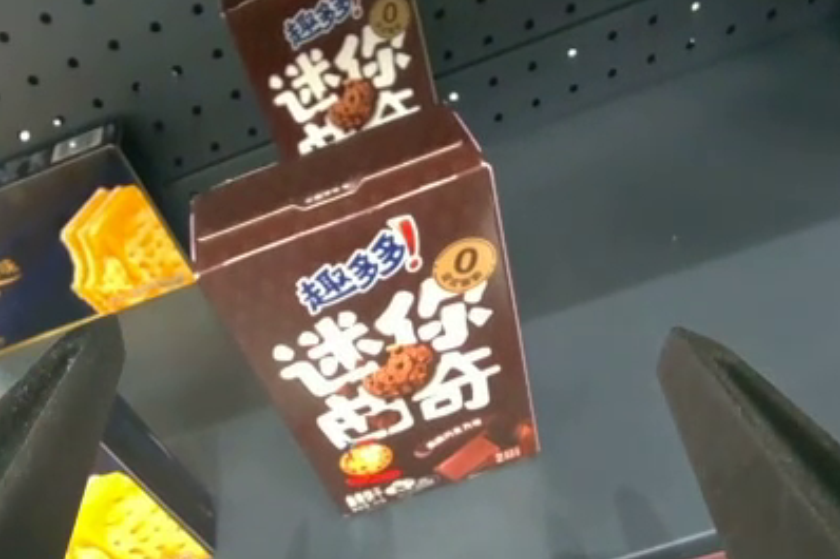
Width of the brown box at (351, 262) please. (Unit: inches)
Maybe 3.4 inches.
